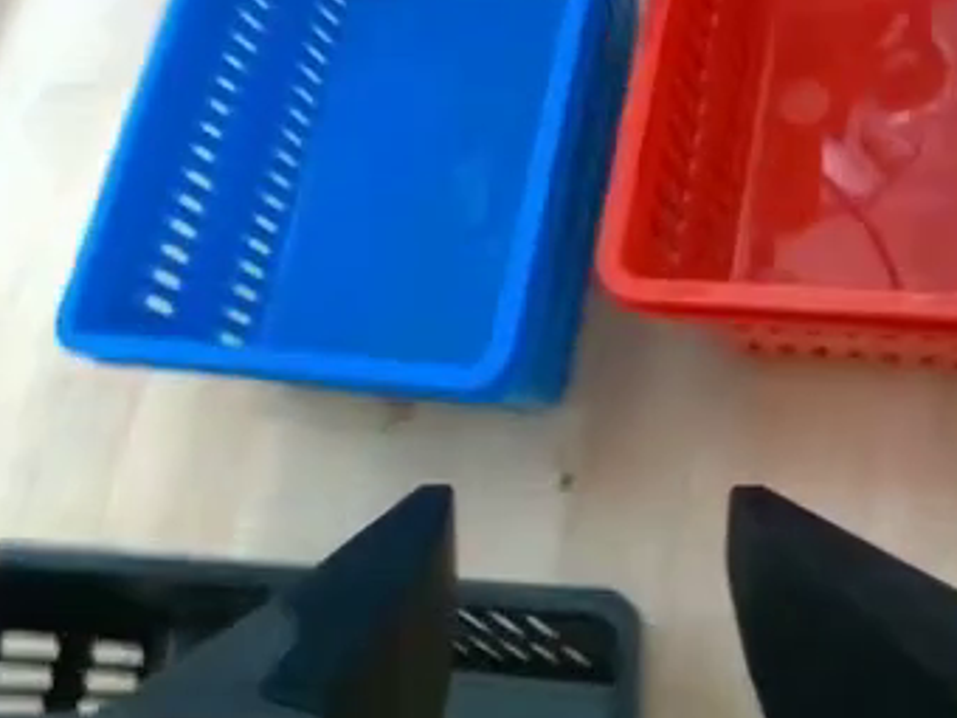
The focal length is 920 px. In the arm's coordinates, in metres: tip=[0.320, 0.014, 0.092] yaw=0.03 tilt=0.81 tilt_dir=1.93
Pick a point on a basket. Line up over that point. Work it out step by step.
Basket: pixel (533, 629)
Spot straight below the gripper: (710, 639)
Error right in the image ≈ -0.028 m
Error up in the image ≈ -0.001 m
Image right, in the arm's axes = (cos(yaw), sin(yaw)) = (cos(0.03), sin(0.03)) = (1.000, 0.030)
Image up, in the arm's axes = (-sin(yaw), cos(yaw)) = (-0.030, 1.000)
Move = error right · image right + error up · image up = -0.028 · (1.000, 0.030) + (-0.001) · (-0.030, 1.000) = (-0.028, -0.002) m
Goal = tip + move = (0.320, 0.014) + (-0.028, -0.002) = (0.292, 0.012) m
Distance to move = √((-0.028)² + (-0.002)²) = 0.028 m
Lined up before the move (within 0.02 m)? 0.028 ≥ 0.02, so no
